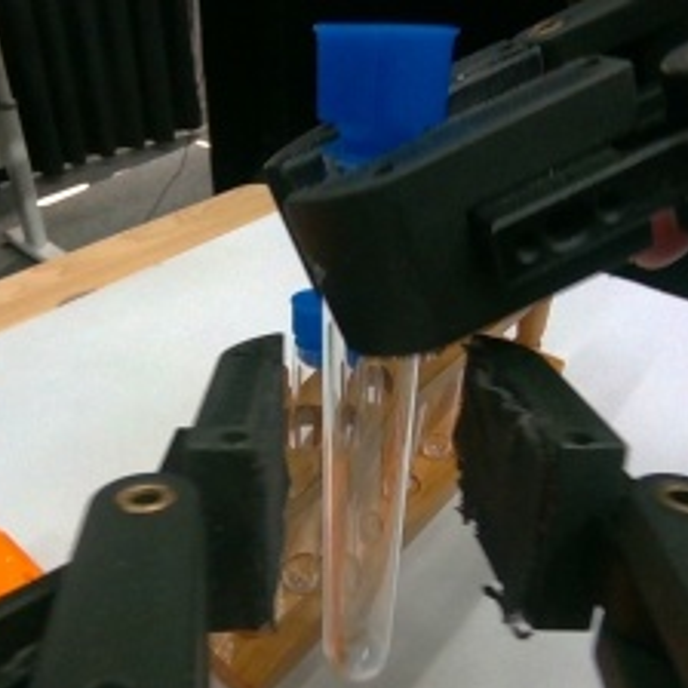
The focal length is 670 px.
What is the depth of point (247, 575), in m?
0.08
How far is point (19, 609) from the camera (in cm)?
6.8
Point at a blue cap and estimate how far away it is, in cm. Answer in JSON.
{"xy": [382, 59], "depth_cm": 7.5}
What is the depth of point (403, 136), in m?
0.08
